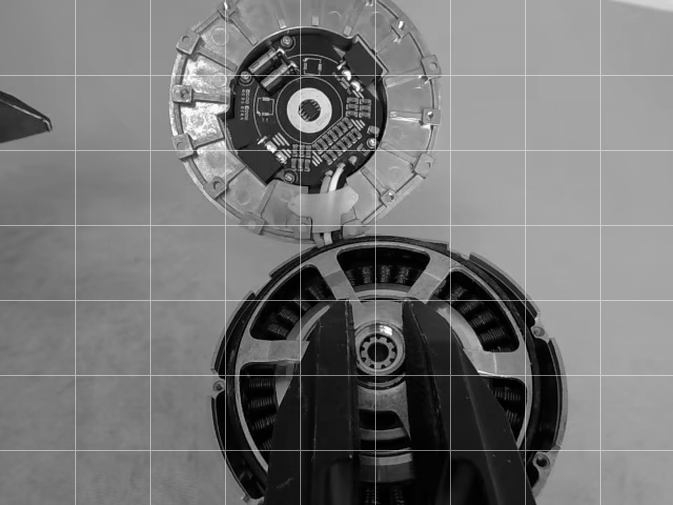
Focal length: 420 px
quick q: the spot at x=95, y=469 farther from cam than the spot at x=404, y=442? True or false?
True
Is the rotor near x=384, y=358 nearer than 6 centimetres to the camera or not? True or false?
False
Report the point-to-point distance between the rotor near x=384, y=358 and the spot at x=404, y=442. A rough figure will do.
~2 centimetres
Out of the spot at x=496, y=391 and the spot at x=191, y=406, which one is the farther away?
The spot at x=191, y=406
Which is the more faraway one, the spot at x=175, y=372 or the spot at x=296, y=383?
The spot at x=175, y=372
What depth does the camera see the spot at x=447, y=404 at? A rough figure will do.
~7 centimetres
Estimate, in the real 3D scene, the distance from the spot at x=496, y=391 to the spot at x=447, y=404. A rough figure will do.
~3 centimetres
